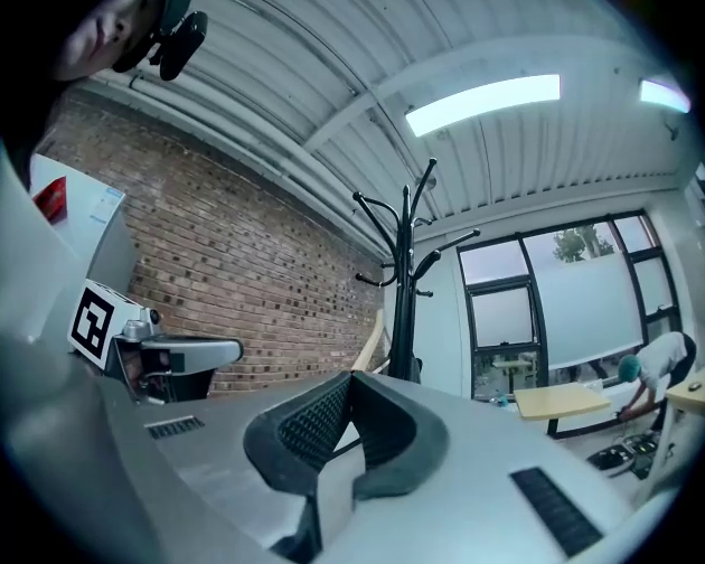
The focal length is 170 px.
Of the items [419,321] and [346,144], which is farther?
[419,321]

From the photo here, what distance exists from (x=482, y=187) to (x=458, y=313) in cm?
163.5

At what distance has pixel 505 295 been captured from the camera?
1781mm

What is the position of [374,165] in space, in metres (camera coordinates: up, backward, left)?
(1.253, -1.593, -0.231)

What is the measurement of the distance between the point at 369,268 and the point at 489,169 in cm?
197.3

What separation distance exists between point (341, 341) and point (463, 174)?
2.338 meters

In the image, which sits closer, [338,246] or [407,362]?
[407,362]

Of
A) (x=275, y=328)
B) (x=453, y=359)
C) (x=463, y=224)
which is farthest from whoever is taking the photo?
(x=463, y=224)

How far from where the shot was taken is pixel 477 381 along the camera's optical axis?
1715mm

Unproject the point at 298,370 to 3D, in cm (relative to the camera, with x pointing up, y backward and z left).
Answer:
(-73.2, -126.2, 44.8)

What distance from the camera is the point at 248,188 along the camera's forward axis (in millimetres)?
1183

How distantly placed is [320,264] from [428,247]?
1.662 metres

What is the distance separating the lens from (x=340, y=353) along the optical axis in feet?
5.495

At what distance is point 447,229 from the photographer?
220.6 centimetres

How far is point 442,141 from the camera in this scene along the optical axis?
4.086 feet

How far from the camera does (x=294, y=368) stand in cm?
124.4

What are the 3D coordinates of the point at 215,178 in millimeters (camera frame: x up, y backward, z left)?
(788, -958, 1040)

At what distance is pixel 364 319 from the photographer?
2.084 meters

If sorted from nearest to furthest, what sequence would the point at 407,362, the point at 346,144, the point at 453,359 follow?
the point at 407,362 → the point at 346,144 → the point at 453,359

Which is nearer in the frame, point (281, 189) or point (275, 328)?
point (275, 328)

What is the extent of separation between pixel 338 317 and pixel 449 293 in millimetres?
1452

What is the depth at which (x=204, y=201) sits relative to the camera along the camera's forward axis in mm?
894

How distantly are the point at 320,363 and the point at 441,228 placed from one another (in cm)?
236.5
